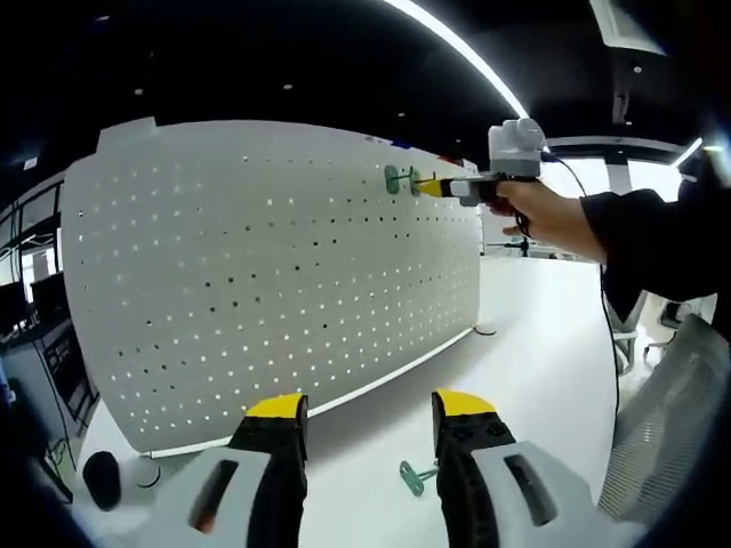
**Question:** Quick one: depth of the spare hook located at 414,476, in cm?
**Answer:** 17.3 centimeters

**Question:** Quick one: depth of point 244,177, in cm?
**Answer:** 21.6 centimeters

**Question:** Quick one: depth of point 492,313, in cm?
**Answer:** 62.4 centimeters

**Question:** Quick one: depth of the table located at 537,344, in cm?
**Answer:** 41.1 centimeters

